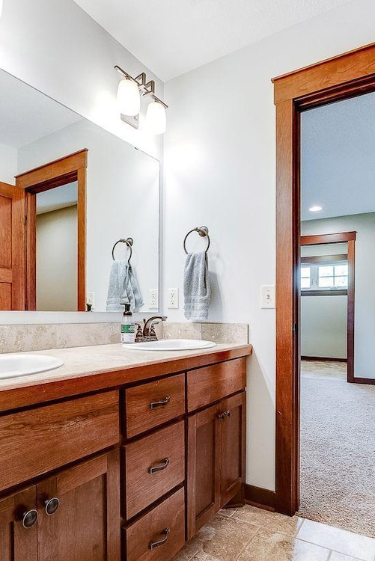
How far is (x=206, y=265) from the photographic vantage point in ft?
6.84

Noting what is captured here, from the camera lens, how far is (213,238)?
213 cm

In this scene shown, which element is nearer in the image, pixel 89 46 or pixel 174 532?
pixel 174 532

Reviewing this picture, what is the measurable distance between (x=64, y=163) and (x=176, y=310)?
39.5 inches

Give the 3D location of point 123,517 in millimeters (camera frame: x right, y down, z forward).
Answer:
(-193, 712, 1092)

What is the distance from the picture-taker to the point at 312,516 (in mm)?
1772

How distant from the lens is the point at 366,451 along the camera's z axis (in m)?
2.65

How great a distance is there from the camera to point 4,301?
1.46 meters

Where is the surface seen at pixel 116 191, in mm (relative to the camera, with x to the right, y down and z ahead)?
(-383, -475, 2059)

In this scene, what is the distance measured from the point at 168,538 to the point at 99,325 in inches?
39.0

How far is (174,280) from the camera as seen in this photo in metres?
2.28

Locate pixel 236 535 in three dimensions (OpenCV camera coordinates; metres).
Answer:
(0.21, 1.12, 1.60)

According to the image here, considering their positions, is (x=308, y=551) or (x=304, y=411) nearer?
(x=308, y=551)

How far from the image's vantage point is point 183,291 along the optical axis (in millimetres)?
2139

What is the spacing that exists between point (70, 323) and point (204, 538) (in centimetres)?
112

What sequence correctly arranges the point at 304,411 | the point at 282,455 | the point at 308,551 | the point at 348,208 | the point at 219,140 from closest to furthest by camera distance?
the point at 308,551
the point at 282,455
the point at 219,140
the point at 304,411
the point at 348,208

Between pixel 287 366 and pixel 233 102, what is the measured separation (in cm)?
142

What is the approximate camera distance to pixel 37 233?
63.3 inches

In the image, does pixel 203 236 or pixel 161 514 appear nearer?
pixel 161 514

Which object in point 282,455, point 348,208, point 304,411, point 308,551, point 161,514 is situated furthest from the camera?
point 348,208

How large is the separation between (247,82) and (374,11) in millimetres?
609

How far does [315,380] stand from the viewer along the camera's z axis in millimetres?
5408

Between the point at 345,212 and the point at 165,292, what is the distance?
403 centimetres
